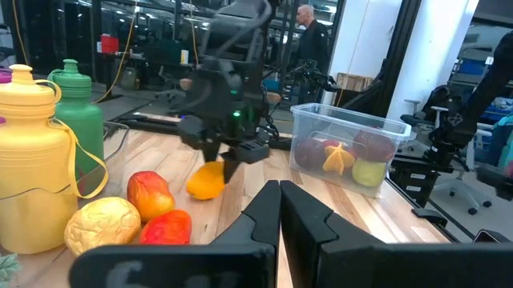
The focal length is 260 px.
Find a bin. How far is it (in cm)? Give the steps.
Location: (346, 141)
Edges: (292, 138), (391, 160)
Apparent size = sqrt((391 - 292)^2 + (160 - 138)^2) = 101 px
Real size: about 21.7 cm
Depth = focal length * real size / apparent size = 260 * 21.7 / 101 = 55.9 cm
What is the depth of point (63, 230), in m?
0.299
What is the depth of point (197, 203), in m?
0.438
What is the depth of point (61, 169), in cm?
27.9
